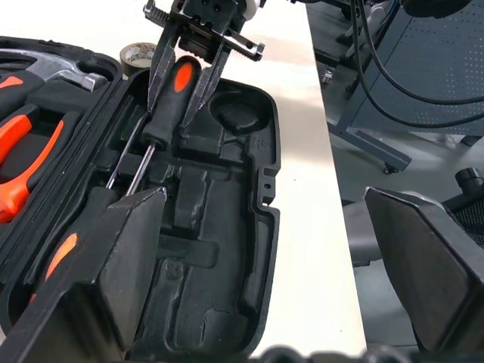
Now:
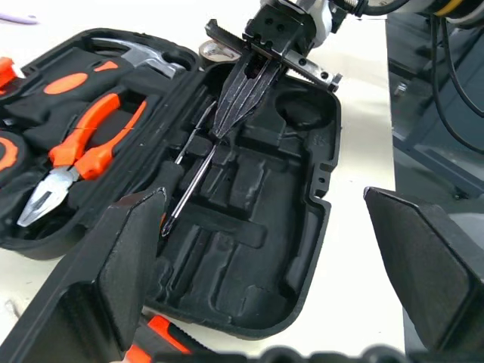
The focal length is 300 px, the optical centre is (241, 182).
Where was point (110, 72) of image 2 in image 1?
[14, 89]
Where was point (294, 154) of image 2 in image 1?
[236, 161]
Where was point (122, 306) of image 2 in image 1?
on the gripper
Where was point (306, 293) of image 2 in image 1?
[267, 311]
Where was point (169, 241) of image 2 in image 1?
hidden
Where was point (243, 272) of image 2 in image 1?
[198, 297]
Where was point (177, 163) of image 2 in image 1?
[108, 188]
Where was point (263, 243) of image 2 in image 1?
[216, 261]
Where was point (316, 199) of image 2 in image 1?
[264, 207]
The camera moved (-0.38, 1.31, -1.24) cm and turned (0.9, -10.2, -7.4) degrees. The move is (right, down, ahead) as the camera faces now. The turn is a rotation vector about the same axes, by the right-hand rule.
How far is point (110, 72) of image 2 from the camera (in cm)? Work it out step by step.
Same point in image 1: (14, 89)
Lens distortion: small
With the camera's turn undone = (14, 89) rotated by (-0.9, 10.2, 7.4) degrees = (101, 81)
Disparity in x = 101 - 110 = -9 px, too small to triangulate
Depth ≈ 28.1 cm
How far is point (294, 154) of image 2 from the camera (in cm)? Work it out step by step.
Same point in image 1: (236, 161)
Lens distortion: small
With the camera's turn undone = (236, 161) rotated by (-0.9, 10.2, 7.4) degrees = (292, 168)
Disparity in y = 168 - 154 = 14 px
Pixels from centre = 168 - 182 = -14 px
Depth = (focal length × move down - pixels from centre × move ahead) / disparity = (300 × 1.31 - (-14) × (-1.24)) / 14 = (393 - 17.36) / 14 = 375.64 / 14 = 26.8 cm
